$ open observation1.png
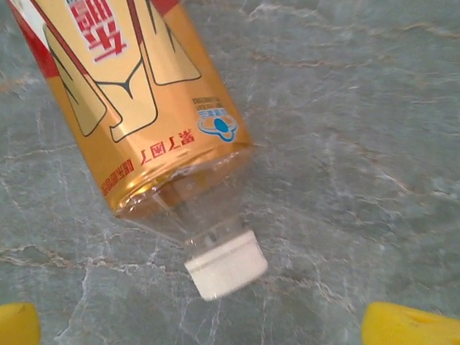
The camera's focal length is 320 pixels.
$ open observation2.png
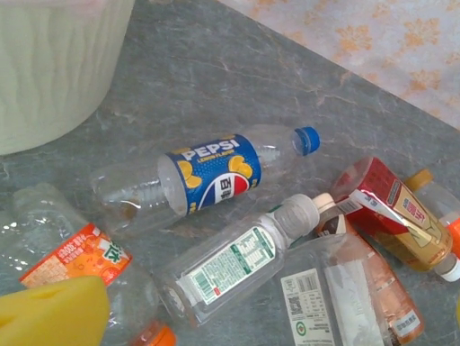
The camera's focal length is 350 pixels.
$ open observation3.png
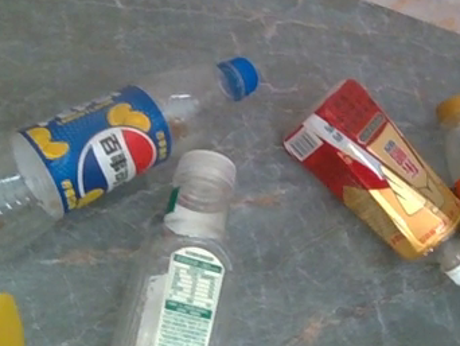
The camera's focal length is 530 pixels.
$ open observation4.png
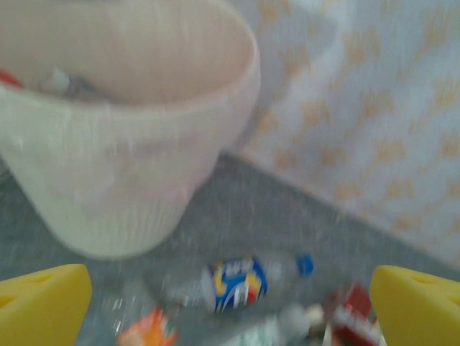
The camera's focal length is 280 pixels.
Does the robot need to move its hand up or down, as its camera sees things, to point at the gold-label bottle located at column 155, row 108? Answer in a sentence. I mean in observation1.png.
Head up to aim at the gold-label bottle located at column 155, row 108.
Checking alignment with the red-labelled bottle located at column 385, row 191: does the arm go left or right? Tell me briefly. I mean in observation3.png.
Hmm, right.
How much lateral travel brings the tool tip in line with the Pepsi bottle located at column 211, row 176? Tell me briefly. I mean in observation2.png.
2.4 in to the left, roughly.
